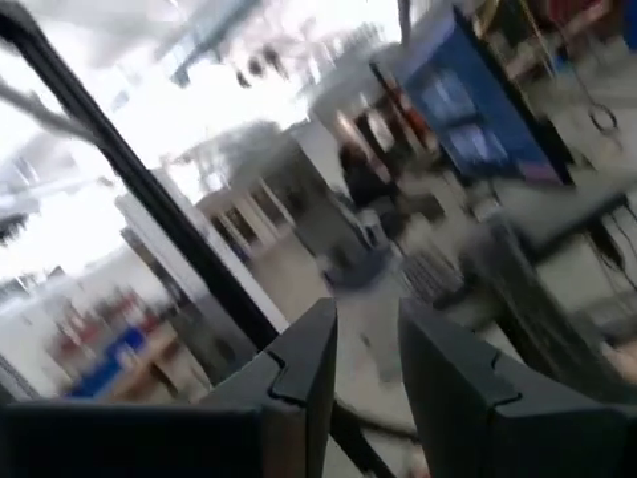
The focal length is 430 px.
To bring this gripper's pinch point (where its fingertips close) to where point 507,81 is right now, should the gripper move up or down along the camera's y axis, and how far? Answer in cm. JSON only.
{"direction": "up", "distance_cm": 31.2}

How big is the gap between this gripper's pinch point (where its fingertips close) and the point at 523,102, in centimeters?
83.6

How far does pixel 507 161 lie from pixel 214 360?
2996 millimetres

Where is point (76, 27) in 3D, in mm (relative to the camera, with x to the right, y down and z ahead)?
(-1607, -1405, 2871)

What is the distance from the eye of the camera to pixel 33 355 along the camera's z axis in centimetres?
428.7

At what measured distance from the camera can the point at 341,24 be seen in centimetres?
466.6

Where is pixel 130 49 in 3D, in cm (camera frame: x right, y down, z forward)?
(-151.2, -152.2, 348.2)

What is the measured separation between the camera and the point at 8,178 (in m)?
3.72

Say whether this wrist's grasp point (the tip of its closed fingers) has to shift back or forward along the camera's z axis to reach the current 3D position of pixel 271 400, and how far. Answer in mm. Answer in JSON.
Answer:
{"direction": "back", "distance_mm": 50}

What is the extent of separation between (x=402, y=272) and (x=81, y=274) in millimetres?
3953

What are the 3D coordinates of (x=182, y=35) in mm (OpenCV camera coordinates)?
(-1097, -1643, 3485)

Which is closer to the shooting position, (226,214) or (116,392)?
(116,392)

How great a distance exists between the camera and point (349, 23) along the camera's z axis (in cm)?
467.7

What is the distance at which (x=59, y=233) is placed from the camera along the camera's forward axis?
4.32 m

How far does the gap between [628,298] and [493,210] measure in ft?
2.85

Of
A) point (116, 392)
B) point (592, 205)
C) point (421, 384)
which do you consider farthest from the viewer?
point (116, 392)

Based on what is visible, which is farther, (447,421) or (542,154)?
(542,154)

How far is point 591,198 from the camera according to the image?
1012mm

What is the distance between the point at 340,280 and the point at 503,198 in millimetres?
2117

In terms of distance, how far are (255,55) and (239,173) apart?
1.25 metres

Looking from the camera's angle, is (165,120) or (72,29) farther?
(165,120)

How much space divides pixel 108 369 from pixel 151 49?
2525mm

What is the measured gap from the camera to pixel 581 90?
4.94 meters

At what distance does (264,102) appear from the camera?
4674 mm

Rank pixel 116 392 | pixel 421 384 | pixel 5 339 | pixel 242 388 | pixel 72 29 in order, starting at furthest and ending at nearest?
pixel 5 339, pixel 116 392, pixel 72 29, pixel 421 384, pixel 242 388

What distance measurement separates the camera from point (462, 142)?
47.97 inches

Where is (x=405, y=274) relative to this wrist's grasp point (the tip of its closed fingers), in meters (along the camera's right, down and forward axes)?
(0.299, 0.107, 1.431)
